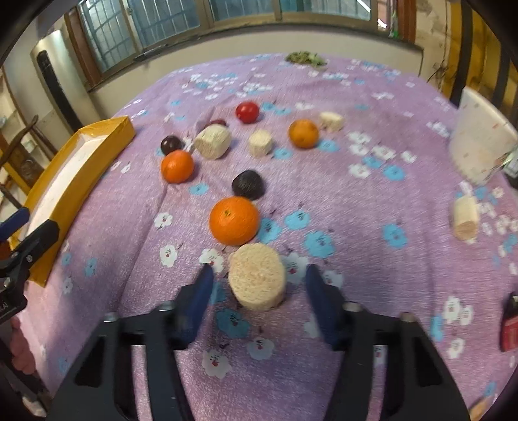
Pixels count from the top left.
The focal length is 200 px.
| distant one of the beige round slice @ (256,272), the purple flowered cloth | The purple flowered cloth |
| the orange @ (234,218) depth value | 0.13 m |
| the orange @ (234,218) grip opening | 0.03 m |
